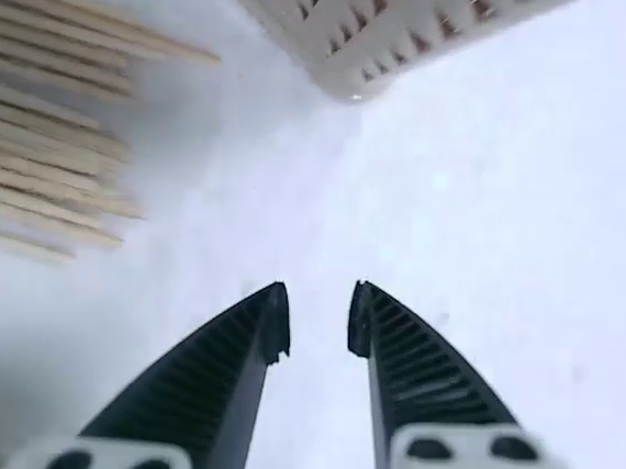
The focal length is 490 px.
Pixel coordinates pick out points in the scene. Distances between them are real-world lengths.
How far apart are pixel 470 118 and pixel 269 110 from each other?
93mm

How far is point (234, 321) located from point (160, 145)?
0.357ft

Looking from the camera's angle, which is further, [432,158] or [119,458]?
[432,158]

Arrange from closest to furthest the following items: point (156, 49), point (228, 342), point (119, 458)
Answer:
point (119, 458) → point (228, 342) → point (156, 49)

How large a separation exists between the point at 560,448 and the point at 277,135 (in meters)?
0.207

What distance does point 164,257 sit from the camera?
20.2 centimetres

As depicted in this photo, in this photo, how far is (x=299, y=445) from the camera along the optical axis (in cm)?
22.1

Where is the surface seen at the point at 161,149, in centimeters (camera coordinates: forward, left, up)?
(20.0, 6.1, 3.4)

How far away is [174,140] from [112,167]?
2.6cm

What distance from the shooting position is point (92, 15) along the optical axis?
19.1 cm

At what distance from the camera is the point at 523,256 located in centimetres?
23.6

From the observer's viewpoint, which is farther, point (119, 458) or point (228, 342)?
point (228, 342)

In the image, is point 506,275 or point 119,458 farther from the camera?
point 506,275

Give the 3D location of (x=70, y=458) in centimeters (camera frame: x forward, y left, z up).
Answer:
(7.4, 3.6, -3.3)

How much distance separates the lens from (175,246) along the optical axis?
20.3 centimetres

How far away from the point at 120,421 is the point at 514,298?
7.85 inches

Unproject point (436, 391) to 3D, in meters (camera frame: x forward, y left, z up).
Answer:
(0.090, -0.022, -0.028)

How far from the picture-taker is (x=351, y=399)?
22.4 centimetres

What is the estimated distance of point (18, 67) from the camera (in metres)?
0.187

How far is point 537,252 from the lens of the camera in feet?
0.777

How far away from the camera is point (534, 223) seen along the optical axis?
23.6 cm

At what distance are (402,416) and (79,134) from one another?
16.6 cm

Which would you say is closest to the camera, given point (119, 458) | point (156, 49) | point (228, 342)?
point (119, 458)
